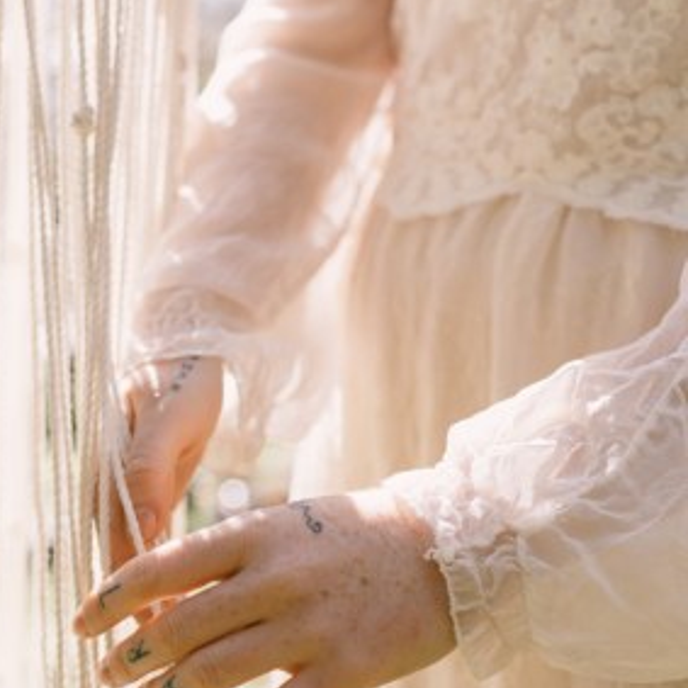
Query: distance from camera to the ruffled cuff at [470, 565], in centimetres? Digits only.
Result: 110.1
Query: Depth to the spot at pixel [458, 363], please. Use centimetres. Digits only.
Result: 130.1
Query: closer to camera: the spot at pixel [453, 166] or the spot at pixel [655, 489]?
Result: spot at pixel [655, 489]
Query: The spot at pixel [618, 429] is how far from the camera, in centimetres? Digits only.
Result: 110.7
